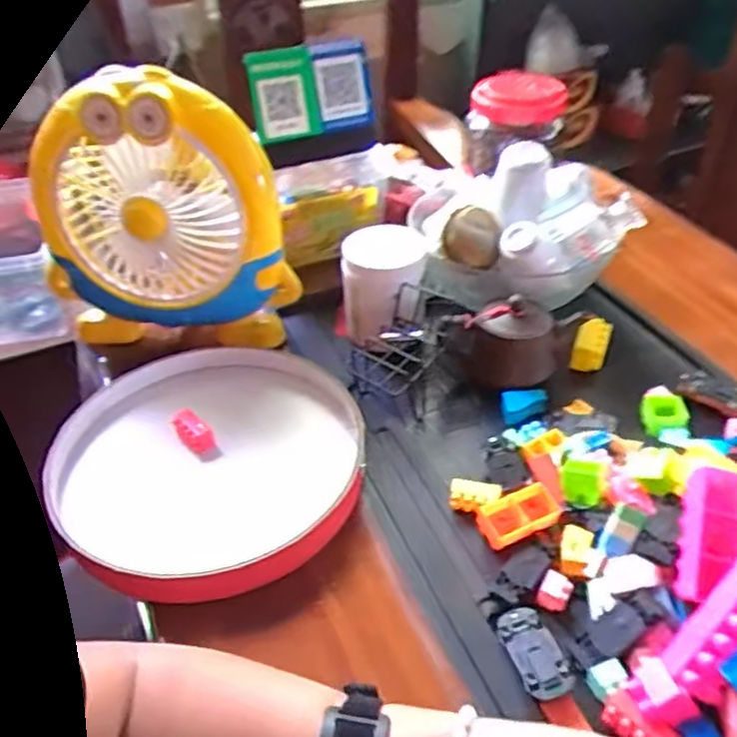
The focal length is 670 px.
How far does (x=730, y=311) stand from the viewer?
784mm

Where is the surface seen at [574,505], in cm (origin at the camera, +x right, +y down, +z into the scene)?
(16.7, 11.1, 54.1)

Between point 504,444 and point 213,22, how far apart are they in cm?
106.2

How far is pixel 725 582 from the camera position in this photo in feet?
1.388

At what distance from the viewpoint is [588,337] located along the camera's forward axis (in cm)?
68.8

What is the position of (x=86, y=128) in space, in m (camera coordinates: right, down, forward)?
(-0.248, -0.211, 0.588)

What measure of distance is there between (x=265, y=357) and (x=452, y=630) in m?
0.310

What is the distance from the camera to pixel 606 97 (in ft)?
5.173

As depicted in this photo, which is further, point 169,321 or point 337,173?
point 337,173

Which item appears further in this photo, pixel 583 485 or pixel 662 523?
pixel 583 485

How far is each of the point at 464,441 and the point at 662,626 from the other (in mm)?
230

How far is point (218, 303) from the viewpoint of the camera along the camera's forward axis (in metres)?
0.674

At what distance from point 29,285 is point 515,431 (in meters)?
0.667

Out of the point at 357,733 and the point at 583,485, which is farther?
the point at 583,485

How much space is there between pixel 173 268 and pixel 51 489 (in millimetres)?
249

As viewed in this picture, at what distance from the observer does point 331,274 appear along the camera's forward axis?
32.66 inches

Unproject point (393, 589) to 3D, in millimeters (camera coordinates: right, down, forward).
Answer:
(19, 168, 507)

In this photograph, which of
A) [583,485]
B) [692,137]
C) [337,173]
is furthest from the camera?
[692,137]

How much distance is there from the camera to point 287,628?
18.90 inches

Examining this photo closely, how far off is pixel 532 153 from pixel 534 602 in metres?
0.434

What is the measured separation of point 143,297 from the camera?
687 mm

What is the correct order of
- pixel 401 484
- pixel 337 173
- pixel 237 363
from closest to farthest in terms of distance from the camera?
1. pixel 401 484
2. pixel 237 363
3. pixel 337 173

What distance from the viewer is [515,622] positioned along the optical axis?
0.480m
